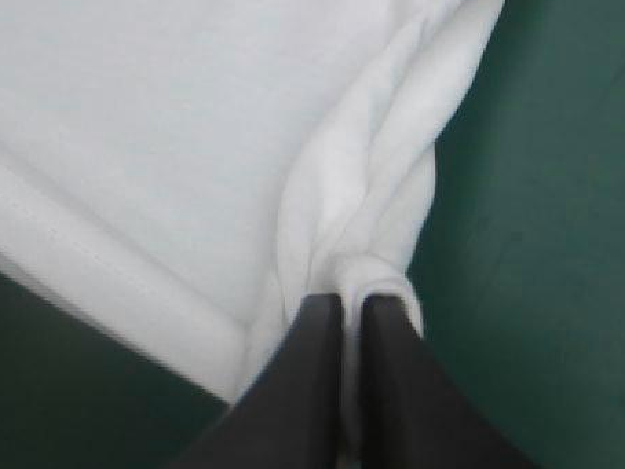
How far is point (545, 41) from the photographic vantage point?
26.5 centimetres

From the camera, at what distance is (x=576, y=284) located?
248mm

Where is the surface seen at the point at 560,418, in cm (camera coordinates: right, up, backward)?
(8.8, -6.5, -24.5)

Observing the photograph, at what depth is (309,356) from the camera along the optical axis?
0.097 m

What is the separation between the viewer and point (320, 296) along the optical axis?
4.68 inches

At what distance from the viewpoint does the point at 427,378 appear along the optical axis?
0.091m

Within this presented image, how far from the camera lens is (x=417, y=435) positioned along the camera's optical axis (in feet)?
0.258

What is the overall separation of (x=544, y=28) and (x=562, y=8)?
0.036ft

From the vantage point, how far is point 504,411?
9.88 inches

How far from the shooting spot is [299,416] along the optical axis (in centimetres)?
8.3

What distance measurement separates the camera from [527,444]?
0.246 m

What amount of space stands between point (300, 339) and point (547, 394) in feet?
0.569

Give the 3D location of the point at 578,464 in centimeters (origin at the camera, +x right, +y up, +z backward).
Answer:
(9.2, -7.9, -24.2)

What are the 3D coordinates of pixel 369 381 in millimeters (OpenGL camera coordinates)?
(9, -22, -103)

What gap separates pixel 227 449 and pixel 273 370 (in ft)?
0.062
